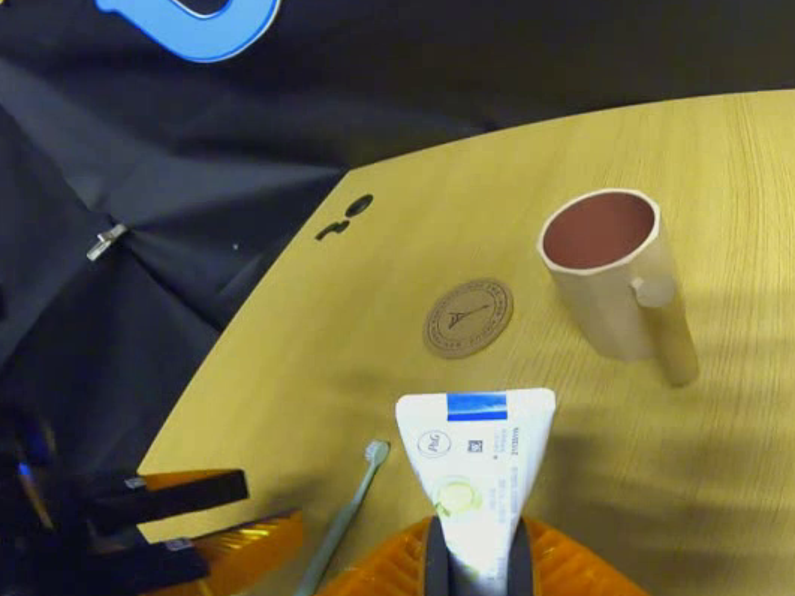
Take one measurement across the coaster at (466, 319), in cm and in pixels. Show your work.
Actual size ≈ 9.5 cm
Edge pixels: (426, 346), (510, 290)
Size in pixels = sqrt((510 - 426)^2 + (346 - 290)^2) = 101 px
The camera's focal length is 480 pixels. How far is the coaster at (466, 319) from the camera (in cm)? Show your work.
Depth = focal length * actual size / size in pixels = 480 * 9.5 / 101 = 45.1 cm
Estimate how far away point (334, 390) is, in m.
0.461
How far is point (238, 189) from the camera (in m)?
0.899
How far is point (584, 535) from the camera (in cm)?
24.6
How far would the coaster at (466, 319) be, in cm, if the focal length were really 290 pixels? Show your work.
Depth = focal length * actual size / size in pixels = 290 * 9.5 / 101 = 27.3 cm
